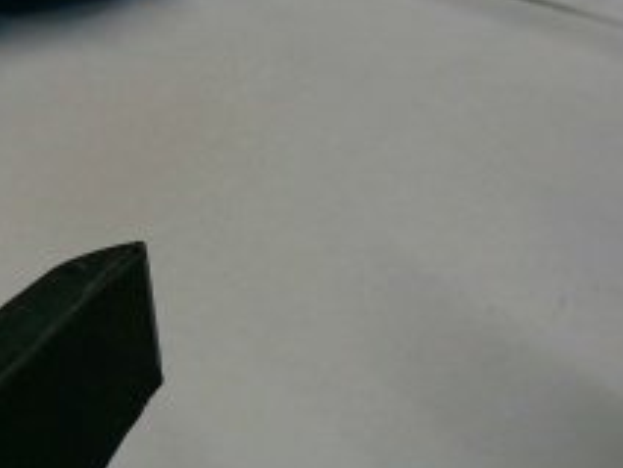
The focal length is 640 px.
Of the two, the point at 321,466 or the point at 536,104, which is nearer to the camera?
the point at 321,466

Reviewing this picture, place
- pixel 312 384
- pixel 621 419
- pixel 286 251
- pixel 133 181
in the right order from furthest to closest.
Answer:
pixel 133 181
pixel 286 251
pixel 312 384
pixel 621 419

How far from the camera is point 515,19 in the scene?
8.57 inches

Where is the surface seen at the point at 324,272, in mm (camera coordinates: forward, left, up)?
(179, -4, -11)

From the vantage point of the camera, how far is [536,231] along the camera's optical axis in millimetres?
163

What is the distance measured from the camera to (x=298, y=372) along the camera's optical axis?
16.3 cm

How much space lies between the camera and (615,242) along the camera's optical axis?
6.02 inches

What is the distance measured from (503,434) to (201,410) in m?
0.07

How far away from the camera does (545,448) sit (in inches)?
5.14

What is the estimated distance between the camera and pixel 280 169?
0.690 ft

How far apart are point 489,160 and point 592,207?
0.112ft

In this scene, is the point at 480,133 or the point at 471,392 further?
the point at 480,133

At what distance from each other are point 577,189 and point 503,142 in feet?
0.09

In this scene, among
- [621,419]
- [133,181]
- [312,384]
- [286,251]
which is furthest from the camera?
[133,181]

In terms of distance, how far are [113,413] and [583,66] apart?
174 millimetres

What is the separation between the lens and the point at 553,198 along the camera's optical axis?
0.17 metres

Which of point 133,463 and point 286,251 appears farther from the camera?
point 286,251

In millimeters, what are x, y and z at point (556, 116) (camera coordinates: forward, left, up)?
(185, -74, 36)

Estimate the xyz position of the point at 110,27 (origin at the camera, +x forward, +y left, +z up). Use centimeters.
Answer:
(30.7, 9.1, 9.5)

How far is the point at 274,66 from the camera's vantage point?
9.70 inches

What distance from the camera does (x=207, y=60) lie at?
26.4 centimetres

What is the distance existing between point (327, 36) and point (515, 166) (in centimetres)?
10.3

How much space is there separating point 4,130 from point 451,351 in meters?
0.22
